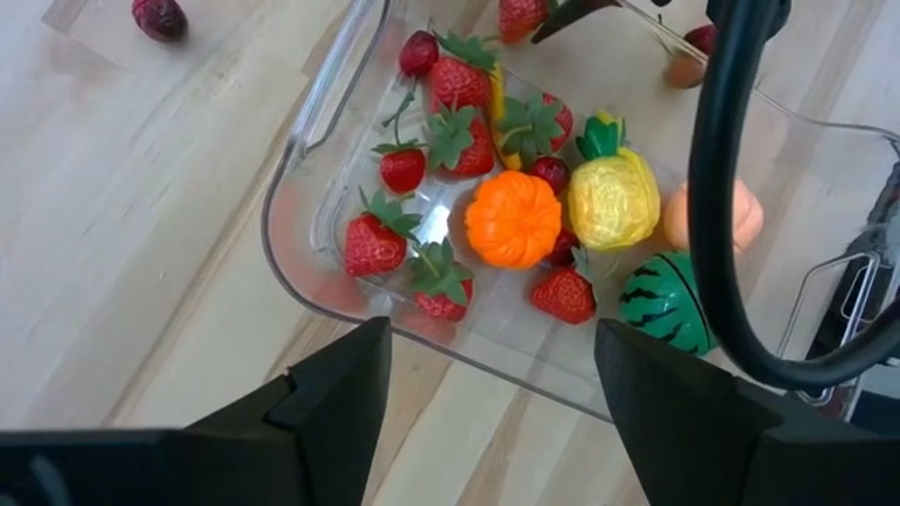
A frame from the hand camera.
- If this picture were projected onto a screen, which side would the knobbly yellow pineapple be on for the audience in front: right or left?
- right
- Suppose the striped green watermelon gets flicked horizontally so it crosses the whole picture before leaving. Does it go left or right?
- left
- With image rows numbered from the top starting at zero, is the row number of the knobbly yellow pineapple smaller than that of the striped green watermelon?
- yes
